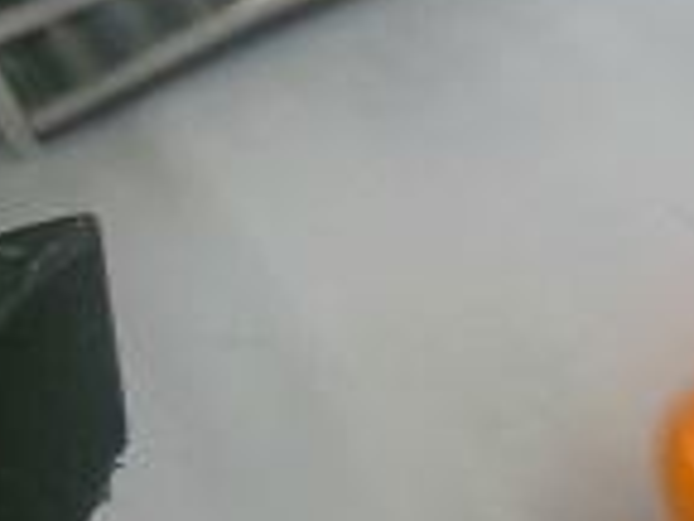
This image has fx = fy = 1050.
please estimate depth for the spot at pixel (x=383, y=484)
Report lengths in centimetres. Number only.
21.3

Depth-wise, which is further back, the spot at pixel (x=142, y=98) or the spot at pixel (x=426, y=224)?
spot at pixel (x=142, y=98)

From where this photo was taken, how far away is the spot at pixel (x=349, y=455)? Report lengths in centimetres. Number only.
21.9

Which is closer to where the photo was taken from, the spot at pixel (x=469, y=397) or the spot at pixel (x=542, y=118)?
spot at pixel (x=469, y=397)

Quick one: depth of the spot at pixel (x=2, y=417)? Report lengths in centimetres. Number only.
8.0

